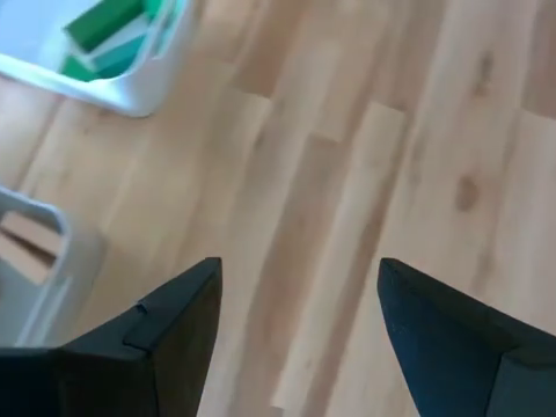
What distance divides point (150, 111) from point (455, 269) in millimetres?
302

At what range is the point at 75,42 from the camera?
334mm

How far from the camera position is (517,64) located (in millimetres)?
364

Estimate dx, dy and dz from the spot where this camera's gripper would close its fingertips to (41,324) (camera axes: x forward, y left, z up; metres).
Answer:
(0.135, 0.166, -0.057)

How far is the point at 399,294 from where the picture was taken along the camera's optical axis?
9.3cm

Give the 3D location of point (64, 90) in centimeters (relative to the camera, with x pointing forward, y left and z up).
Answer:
(32.6, 18.8, 10.3)

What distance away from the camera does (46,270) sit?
276 mm

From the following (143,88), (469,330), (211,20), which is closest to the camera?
(469,330)

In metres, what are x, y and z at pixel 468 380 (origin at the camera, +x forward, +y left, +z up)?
(0.068, -0.035, -0.031)

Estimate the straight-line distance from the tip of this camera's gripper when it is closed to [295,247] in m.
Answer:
0.214

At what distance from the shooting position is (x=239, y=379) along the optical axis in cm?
30.3

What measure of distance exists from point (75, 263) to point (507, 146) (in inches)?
14.86

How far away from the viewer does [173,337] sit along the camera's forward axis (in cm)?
6.5

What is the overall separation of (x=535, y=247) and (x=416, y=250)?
0.353ft

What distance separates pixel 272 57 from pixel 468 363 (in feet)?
1.102

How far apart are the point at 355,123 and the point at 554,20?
23.2 centimetres

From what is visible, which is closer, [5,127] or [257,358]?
[257,358]

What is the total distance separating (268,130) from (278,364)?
0.662 ft

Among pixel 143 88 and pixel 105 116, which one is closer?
pixel 143 88

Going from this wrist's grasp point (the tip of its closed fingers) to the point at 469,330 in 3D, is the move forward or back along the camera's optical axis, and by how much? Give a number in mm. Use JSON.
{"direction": "back", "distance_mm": 42}

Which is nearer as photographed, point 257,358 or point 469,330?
point 469,330

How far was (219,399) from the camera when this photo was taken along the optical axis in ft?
0.984

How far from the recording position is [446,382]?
0.244 feet

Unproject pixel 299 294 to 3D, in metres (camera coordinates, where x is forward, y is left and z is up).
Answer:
(0.316, -0.018, -0.073)

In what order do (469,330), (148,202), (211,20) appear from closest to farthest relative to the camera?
(469,330), (148,202), (211,20)

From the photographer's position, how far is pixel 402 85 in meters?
0.354

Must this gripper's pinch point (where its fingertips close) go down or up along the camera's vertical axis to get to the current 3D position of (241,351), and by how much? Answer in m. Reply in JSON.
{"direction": "down", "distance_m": 0.098}
